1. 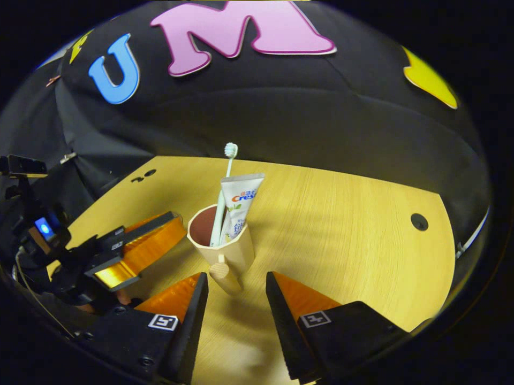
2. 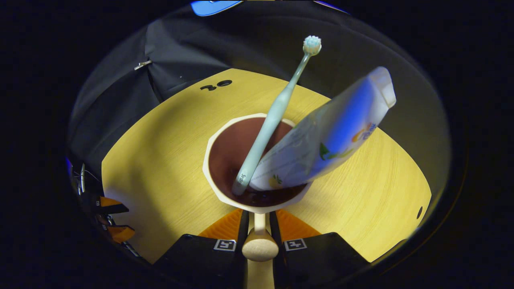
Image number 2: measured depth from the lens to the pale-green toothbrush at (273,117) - 9 centimetres
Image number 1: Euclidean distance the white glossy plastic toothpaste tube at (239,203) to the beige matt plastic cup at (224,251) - 6 centimetres
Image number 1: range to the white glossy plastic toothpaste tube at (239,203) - 15 centimetres
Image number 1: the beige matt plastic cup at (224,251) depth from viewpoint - 17 centimetres
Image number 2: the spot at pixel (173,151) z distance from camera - 23 centimetres
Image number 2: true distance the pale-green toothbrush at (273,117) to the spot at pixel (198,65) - 65 centimetres
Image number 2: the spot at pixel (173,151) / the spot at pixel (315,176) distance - 27 centimetres
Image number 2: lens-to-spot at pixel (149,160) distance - 23 centimetres
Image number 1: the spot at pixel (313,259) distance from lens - 23 centimetres
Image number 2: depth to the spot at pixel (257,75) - 40 centimetres
